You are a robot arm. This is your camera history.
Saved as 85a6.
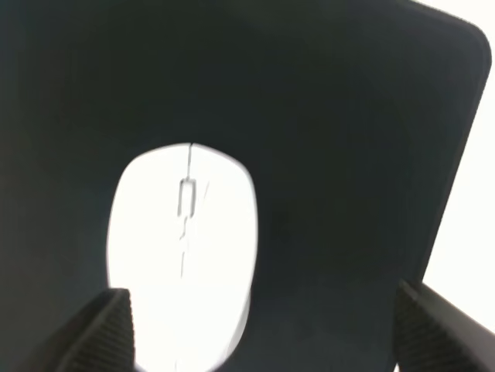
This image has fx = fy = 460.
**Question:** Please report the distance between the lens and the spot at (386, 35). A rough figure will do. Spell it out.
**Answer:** twenty-two centimetres

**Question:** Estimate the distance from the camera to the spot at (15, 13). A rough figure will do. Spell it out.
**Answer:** twenty centimetres

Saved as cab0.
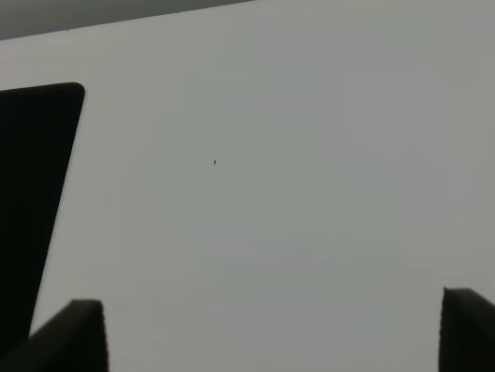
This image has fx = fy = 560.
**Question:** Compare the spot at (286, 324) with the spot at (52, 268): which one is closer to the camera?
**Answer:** the spot at (286, 324)

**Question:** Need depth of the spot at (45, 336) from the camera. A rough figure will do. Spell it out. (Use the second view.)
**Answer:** eleven centimetres

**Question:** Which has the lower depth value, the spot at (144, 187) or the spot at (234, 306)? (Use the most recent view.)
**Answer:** the spot at (234, 306)

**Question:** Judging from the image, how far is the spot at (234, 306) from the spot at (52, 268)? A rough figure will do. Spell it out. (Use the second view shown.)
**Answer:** fifteen centimetres

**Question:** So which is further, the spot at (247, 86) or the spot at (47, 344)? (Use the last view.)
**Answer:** the spot at (247, 86)

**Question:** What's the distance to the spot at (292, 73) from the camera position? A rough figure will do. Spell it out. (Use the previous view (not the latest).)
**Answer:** twenty-one centimetres

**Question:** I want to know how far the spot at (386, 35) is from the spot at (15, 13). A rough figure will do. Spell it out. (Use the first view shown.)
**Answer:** sixteen centimetres

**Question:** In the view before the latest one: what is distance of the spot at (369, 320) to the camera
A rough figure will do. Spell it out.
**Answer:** twenty-three centimetres

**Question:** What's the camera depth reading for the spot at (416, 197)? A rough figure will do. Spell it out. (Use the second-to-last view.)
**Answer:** twenty-two centimetres

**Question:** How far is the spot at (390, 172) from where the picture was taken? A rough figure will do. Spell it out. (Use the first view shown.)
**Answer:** twenty-two centimetres

